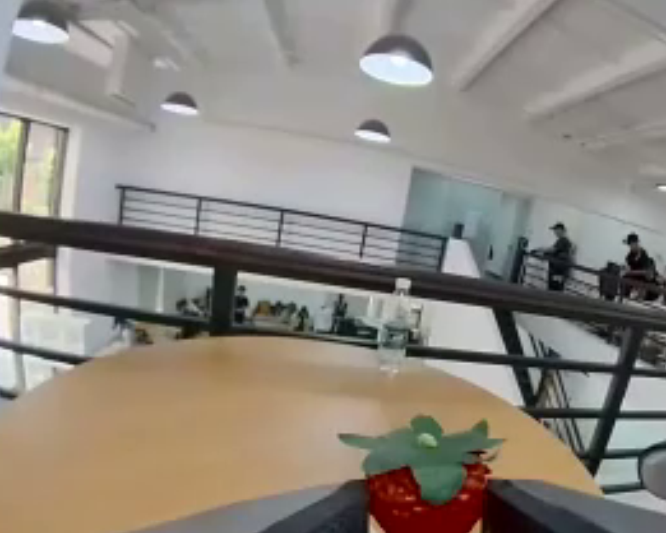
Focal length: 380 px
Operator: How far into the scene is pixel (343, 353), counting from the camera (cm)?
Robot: 101.0 cm
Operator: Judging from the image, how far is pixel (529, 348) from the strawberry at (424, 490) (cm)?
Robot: 643.5 cm
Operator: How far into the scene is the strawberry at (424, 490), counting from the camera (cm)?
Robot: 9.3 cm
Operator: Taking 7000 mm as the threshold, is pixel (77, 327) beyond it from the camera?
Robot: no
